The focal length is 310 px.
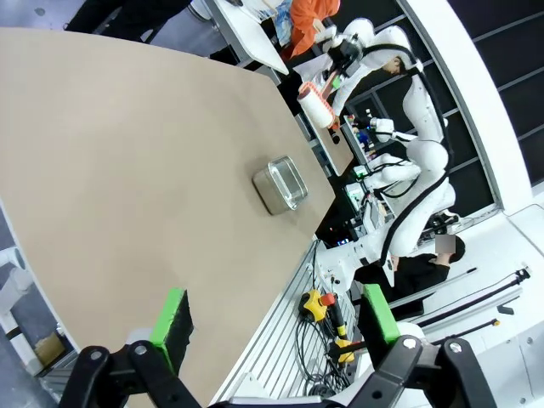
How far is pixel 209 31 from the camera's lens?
10.128 ft

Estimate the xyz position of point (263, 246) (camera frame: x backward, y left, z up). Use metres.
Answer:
(-0.630, 0.015, -0.078)

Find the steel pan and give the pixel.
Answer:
(280, 184)

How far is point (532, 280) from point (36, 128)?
13.147 feet

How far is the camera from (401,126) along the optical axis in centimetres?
451.7

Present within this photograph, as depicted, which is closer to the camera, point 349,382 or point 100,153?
point 100,153

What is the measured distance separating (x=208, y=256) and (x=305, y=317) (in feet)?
1.833

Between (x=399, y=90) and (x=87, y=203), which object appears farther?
(x=399, y=90)

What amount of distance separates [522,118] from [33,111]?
18.056ft

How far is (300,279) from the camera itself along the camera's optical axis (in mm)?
1041

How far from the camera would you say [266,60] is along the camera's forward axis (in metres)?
1.393

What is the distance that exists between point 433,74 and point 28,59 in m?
4.994

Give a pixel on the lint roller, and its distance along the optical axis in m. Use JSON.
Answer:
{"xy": [319, 105], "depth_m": 0.743}

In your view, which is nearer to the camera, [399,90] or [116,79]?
[116,79]

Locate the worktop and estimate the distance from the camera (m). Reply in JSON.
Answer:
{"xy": [128, 170], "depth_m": 0.404}

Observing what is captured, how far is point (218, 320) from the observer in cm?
43.4

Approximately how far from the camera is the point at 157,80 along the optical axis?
1.791 feet

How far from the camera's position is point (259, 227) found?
2.133 feet

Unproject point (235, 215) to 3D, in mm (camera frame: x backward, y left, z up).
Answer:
(-593, 67, -13)

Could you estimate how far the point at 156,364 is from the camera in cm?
8.9
